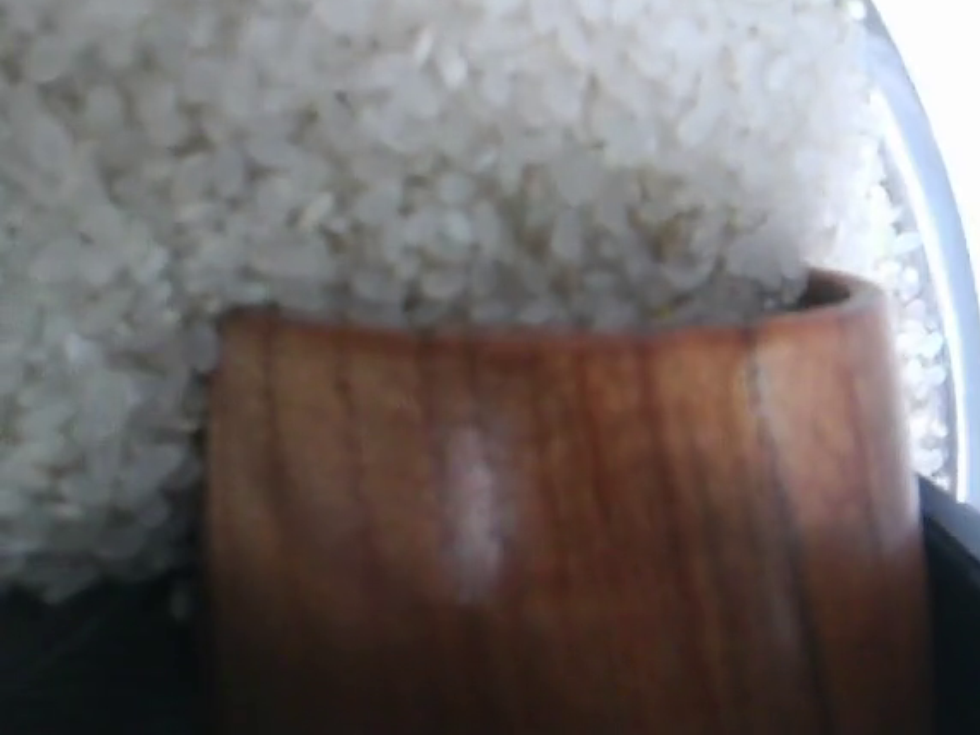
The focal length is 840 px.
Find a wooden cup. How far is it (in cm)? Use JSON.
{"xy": [549, 513], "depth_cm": 6.6}
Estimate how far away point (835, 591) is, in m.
0.07
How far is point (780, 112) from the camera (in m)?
0.10
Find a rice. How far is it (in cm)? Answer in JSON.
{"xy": [516, 134], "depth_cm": 8.2}
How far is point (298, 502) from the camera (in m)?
0.07
